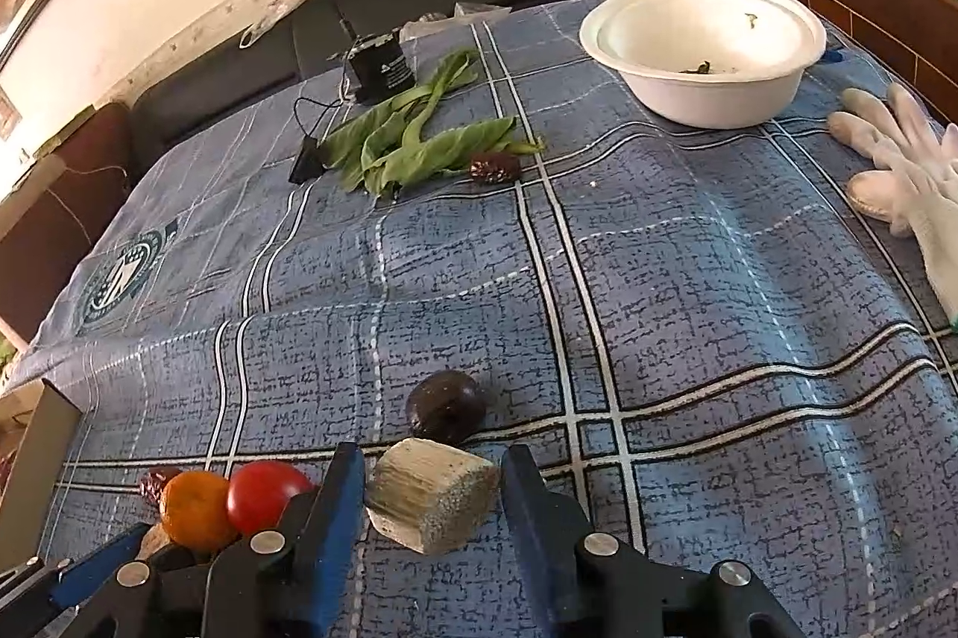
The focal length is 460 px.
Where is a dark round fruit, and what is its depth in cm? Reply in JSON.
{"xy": [445, 409], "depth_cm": 14.2}
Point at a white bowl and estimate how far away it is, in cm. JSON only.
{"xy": [756, 36], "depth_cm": 18.3}
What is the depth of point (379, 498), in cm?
11.6
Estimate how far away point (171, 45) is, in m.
1.26
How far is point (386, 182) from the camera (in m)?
0.25
